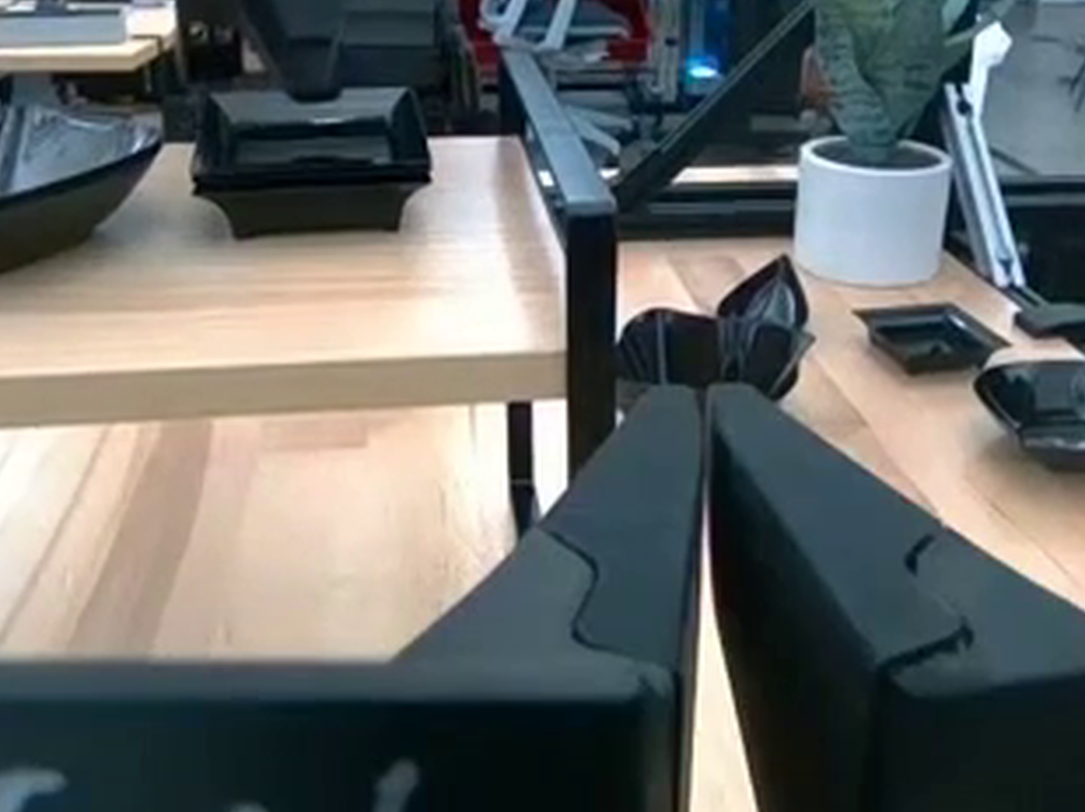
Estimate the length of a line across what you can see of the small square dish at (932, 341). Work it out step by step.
Real size ~ 7.0 cm
Opposite edges: (869, 339), (999, 339)
Apparent size = 999 - 869 = 130 px
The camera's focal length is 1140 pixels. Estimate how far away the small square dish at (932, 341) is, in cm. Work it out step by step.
Distance = focal length * real size / apparent size = 1140 * 7.0 / 130 = 61.4 cm
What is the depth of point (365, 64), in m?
0.66
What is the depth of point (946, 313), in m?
0.63
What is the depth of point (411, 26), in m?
0.67
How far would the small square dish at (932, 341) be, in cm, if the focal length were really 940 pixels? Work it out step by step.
Distance = focal length * real size / apparent size = 940 * 7.0 / 130 = 50.6 cm
